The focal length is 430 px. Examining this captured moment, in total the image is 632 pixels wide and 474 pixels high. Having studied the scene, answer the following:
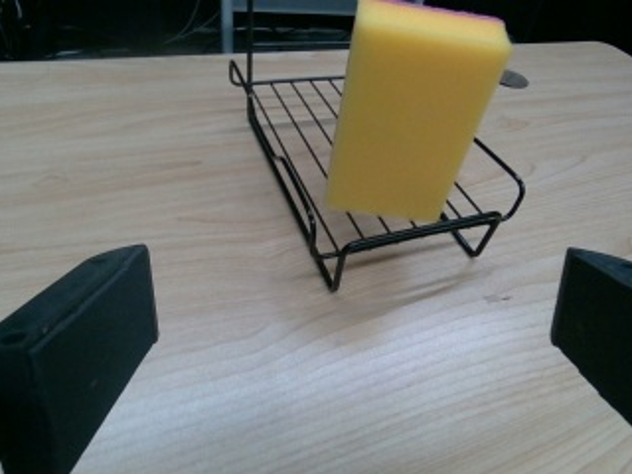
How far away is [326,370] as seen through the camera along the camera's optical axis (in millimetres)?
226

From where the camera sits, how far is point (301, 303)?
25.3 cm

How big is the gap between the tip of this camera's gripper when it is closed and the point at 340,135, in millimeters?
124

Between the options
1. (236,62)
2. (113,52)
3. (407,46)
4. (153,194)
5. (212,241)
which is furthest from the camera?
(113,52)

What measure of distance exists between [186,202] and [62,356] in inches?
9.61

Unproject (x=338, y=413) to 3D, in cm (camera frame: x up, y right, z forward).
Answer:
(-8.7, 1.1, 21.1)

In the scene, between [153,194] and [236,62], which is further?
[236,62]

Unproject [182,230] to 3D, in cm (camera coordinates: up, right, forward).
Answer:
(0.4, -8.7, 27.8)

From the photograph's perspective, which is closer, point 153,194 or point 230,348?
point 230,348

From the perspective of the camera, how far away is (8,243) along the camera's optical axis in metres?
0.25

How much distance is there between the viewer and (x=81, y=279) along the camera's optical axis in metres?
0.07

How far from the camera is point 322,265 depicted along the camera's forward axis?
0.27 m

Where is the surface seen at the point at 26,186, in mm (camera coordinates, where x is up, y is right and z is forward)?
(34, -196, 286)

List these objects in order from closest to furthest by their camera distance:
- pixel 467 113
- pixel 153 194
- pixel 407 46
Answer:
1. pixel 407 46
2. pixel 467 113
3. pixel 153 194

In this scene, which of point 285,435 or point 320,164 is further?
point 320,164

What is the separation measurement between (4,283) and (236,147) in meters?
0.18

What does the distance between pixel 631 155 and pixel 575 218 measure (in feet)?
0.48

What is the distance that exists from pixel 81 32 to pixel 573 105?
5.882ft

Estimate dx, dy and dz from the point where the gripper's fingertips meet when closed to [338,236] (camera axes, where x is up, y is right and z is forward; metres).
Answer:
(0.008, 0.007, 0.179)

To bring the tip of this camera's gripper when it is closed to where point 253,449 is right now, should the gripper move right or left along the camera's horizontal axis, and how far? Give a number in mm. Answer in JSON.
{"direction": "left", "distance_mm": 37}

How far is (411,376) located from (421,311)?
1.74 inches

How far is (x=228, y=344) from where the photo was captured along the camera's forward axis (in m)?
0.23

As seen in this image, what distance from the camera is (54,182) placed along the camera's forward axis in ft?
0.96

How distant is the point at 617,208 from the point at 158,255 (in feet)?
1.19

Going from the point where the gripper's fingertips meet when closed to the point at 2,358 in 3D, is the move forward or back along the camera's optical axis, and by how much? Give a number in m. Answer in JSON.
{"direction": "back", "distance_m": 0.058}

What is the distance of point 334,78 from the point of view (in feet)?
1.36

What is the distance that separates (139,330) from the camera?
8.2 cm
